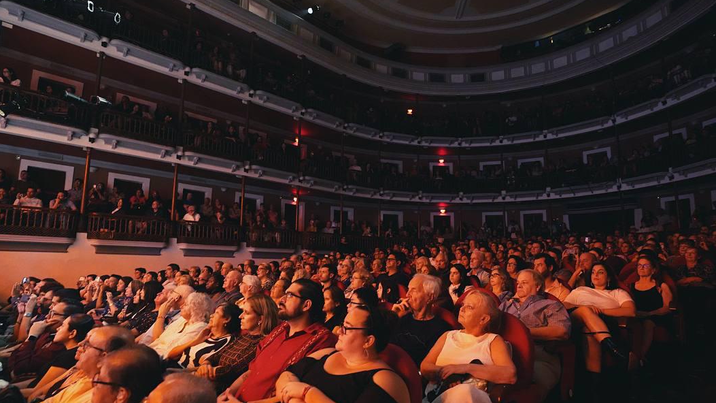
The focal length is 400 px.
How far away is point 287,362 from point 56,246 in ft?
34.6

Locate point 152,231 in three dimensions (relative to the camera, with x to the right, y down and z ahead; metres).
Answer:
(-5.75, 0.85, 11.24)

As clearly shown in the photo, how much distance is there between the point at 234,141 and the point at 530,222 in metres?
14.2

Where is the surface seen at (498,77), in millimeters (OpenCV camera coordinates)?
(7227, -6322, 20289)

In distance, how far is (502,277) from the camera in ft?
13.0

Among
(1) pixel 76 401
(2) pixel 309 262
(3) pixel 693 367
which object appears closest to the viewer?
(1) pixel 76 401

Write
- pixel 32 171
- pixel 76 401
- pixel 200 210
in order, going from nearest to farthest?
pixel 76 401 → pixel 32 171 → pixel 200 210

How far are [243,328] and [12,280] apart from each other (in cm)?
993

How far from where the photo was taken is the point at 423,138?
18.7 m

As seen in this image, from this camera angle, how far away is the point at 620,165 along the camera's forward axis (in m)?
15.5

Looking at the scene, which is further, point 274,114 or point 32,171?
point 274,114

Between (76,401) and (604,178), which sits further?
(604,178)

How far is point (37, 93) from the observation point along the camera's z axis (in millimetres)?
9803

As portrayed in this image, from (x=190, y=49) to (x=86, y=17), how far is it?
105 inches

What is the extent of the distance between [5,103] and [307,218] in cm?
1051

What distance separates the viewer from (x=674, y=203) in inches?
599

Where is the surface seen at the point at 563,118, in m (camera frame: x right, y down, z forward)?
(9.05, -3.64, 17.30)

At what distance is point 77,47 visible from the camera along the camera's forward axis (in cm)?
1103

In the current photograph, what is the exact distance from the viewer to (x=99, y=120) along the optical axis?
35.4 feet

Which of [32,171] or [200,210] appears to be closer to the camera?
[32,171]

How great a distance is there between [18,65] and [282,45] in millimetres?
7861

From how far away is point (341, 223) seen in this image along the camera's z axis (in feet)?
52.4

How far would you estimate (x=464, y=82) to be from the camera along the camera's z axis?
20656 mm
